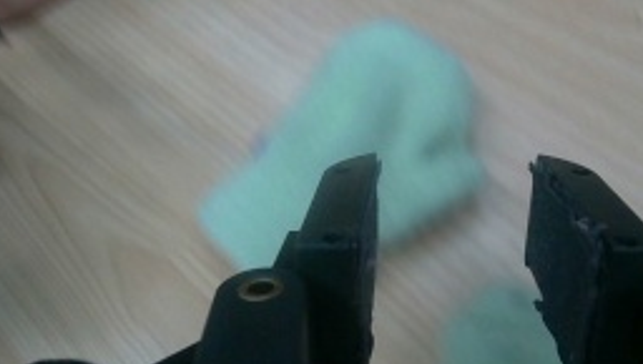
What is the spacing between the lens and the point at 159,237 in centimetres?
21.9

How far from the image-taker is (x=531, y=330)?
0.507 feet

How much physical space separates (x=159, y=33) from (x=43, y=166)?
0.08 meters

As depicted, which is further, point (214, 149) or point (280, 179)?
point (214, 149)

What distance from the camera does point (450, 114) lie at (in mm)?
198

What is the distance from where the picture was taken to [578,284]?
76mm

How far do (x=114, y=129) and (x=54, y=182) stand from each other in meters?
0.03

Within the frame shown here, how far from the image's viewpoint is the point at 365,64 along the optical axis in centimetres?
21.4

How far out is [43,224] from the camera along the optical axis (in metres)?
0.23

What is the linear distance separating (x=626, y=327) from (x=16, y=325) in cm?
20.8

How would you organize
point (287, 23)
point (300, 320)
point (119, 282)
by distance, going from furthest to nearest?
point (287, 23) → point (119, 282) → point (300, 320)

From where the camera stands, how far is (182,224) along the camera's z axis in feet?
0.72

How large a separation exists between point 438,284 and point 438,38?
115 mm

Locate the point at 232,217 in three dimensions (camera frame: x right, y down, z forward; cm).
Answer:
(-3.1, 1.2, 19.9)

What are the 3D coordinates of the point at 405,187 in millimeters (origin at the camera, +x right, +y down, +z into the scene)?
(30, 2, 191)

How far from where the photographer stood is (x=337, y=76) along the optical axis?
21.6 centimetres

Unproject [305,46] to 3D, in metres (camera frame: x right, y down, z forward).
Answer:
(-0.007, -0.062, 0.253)

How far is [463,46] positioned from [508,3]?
3.4 cm

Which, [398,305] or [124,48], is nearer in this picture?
[398,305]

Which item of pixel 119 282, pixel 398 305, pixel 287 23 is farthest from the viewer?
pixel 287 23

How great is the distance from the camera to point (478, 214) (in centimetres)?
20.1

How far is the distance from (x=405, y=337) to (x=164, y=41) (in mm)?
177
